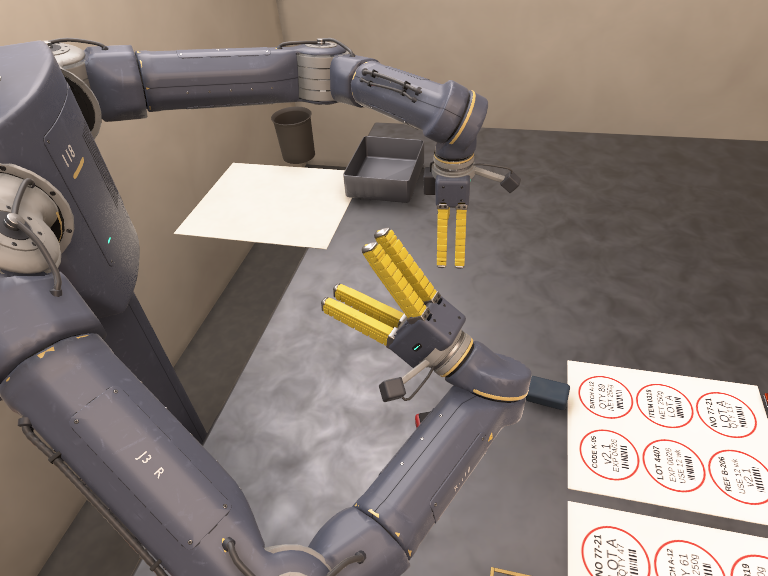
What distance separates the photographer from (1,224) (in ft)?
1.702

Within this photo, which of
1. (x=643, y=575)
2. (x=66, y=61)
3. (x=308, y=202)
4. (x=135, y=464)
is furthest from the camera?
(x=308, y=202)

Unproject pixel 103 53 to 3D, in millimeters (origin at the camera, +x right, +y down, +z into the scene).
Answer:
(-448, -374, 872)

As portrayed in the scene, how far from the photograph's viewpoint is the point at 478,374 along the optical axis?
0.656 m

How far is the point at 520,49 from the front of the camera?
248.6 cm

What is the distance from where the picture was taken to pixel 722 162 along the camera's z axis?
1493 mm

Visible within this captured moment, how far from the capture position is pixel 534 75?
100.36 inches

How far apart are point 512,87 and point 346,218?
1591 millimetres

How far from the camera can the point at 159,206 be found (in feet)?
6.295

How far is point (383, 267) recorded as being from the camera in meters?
0.619

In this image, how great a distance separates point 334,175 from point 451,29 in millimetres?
1340

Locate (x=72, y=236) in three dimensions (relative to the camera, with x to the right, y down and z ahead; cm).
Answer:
(-38.5, -6.4, 67.5)

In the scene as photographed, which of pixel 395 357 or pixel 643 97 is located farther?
pixel 643 97

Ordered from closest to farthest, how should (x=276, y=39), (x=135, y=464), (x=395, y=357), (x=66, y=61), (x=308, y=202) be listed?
(x=135, y=464) → (x=66, y=61) → (x=395, y=357) → (x=308, y=202) → (x=276, y=39)

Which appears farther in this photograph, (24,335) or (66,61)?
(66,61)

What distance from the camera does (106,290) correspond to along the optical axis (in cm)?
74.5

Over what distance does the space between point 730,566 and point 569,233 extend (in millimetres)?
761

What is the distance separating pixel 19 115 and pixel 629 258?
1.149 metres

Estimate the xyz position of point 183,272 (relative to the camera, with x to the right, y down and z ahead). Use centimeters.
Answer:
(-77.3, -6.0, 210.6)

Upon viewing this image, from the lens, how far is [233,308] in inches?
91.90

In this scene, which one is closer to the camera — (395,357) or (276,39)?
(395,357)

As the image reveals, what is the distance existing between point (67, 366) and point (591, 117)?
2.635 meters

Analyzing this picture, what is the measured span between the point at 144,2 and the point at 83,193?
1.348 m
